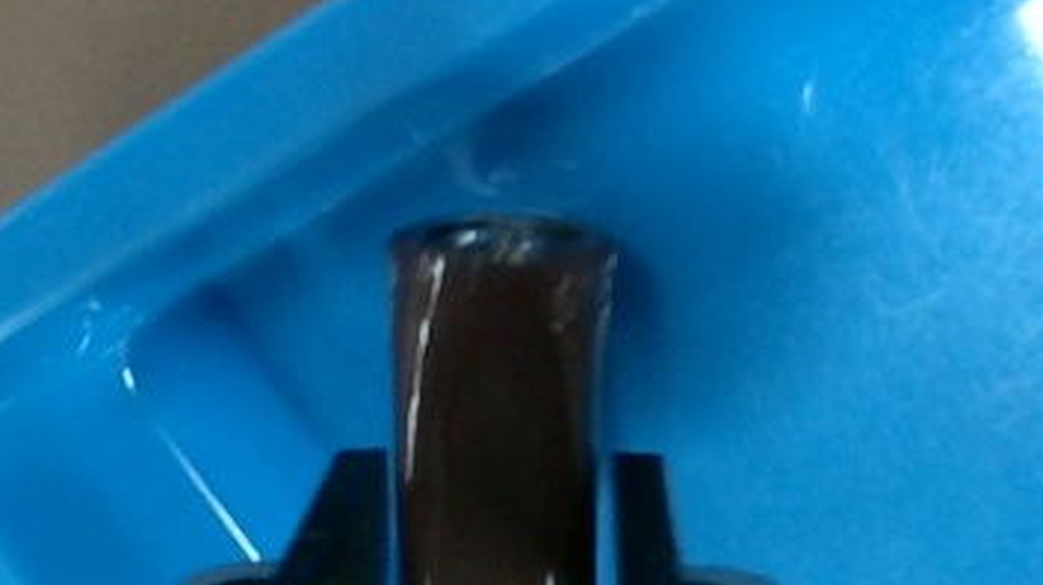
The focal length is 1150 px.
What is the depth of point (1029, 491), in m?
0.163
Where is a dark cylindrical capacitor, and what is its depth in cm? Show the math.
Position in the image: (494, 483)
Endpoints: (397, 475), (595, 484)
Apparent span = √((595 − 397)² + (484 − 475)²) = 198 px
Actual span ≈ 2.5 cm
Distance from the camera = focal length × actual span ÷ apparent span = 1150 × 2.5 ÷ 198 = 14.5 cm
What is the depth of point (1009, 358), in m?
0.159
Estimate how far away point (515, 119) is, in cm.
15.8
